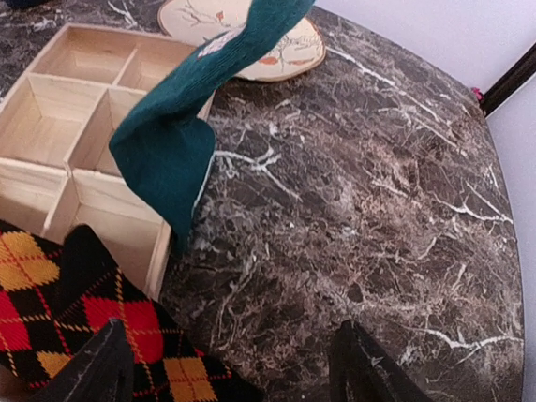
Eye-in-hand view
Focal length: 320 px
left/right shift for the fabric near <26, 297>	left 10.9 centimeters
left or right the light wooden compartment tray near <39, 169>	left
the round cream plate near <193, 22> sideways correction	left 4.6 centimeters
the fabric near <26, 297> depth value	14.6 centimeters
